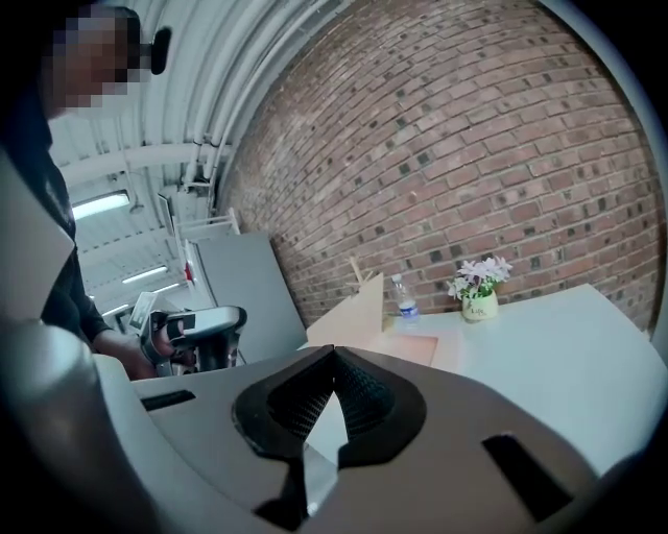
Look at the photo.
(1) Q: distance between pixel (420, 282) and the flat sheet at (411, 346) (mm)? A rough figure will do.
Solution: 267 mm
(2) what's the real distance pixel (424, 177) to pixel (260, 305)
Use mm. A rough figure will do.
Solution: 1105 mm
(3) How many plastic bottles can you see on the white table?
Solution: There is one plastic bottle on the table.
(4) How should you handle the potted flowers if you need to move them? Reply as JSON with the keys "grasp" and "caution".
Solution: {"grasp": "Hold the pot gently around its sides and keep it upright", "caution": "Avoid squeezing or bending the flowers"}
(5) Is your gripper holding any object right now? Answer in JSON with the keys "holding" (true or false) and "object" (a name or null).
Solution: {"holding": false, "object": null}
